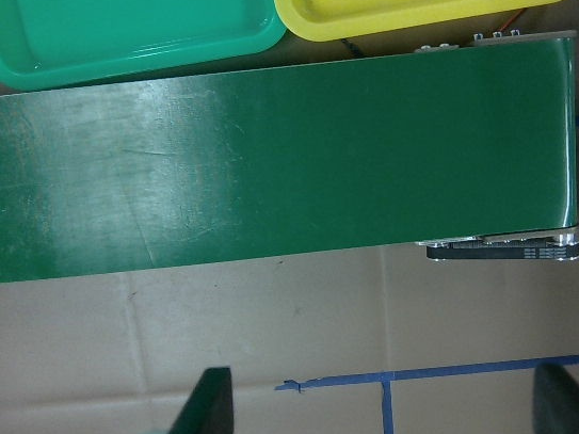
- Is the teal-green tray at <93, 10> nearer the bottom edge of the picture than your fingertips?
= no
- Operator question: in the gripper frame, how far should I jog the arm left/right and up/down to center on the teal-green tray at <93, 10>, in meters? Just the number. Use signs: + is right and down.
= [-0.231, -0.196]
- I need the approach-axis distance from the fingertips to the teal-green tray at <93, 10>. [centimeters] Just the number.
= 28.8
